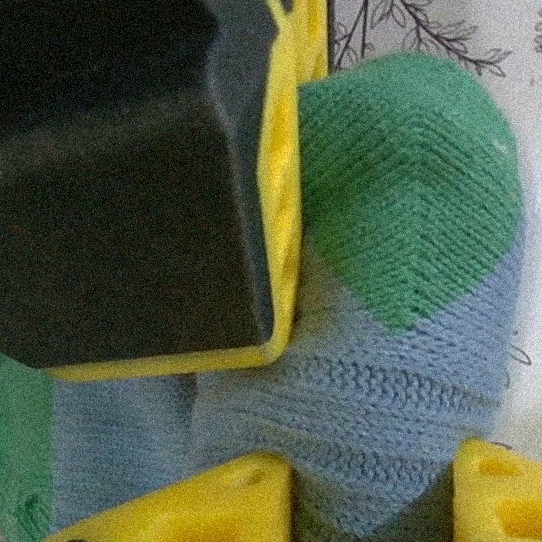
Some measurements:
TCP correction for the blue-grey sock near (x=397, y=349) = 0.4 cm to the right / 2.6 cm up
